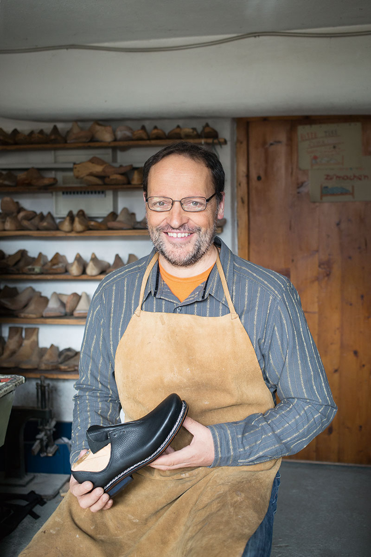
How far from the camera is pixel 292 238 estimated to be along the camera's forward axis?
3.25 metres

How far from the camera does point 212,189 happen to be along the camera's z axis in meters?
1.63

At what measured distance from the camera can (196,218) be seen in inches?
62.7

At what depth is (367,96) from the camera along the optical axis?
2.75 metres

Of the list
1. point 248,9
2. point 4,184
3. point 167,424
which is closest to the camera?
point 167,424

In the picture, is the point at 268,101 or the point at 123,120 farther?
the point at 123,120

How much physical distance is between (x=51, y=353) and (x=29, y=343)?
0.27 metres

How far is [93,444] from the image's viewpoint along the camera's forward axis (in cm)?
131

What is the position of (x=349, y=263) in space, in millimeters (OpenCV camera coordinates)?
(1128, -100, 3211)

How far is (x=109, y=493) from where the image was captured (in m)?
1.31

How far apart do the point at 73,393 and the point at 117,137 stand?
1.86 metres

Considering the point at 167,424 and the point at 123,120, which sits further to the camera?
the point at 123,120

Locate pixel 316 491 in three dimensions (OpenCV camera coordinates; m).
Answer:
(0.83, 1.35, 2.96)

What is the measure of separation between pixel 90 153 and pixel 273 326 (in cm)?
232

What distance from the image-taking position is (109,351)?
64.4 inches

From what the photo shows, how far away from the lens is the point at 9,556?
2.35 m

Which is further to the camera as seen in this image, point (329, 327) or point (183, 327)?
point (329, 327)

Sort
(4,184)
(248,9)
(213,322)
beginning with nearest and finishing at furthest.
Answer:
1. (213,322)
2. (248,9)
3. (4,184)

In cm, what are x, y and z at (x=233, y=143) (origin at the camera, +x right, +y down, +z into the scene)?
(33, -93, 323)

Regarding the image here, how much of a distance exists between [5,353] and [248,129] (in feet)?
7.62

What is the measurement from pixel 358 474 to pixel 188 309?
7.61 feet

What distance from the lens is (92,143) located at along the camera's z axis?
307 centimetres

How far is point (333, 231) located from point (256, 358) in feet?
6.45
